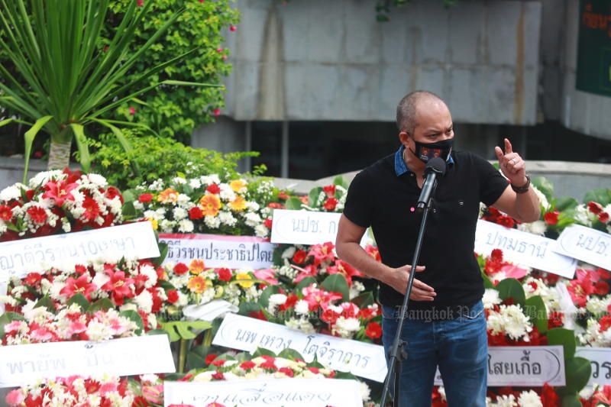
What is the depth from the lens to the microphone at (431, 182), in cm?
526.2
